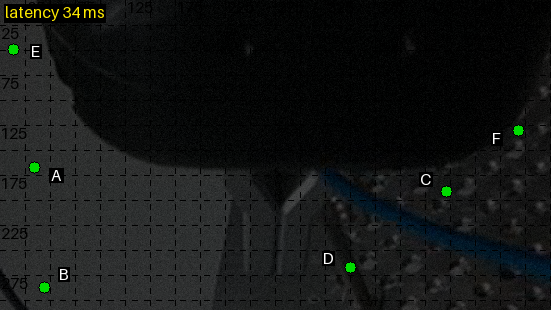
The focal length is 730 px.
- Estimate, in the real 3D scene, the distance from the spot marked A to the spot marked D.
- 1004 millimetres
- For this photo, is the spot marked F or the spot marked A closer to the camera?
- The spot marked F
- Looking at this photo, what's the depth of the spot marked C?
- 346 millimetres
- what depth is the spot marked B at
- 1080 millimetres
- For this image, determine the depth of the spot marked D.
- 284 millimetres
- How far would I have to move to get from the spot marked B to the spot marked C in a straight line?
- 871 millimetres
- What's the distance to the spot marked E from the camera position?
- 1332 millimetres
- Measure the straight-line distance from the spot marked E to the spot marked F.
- 1159 millimetres
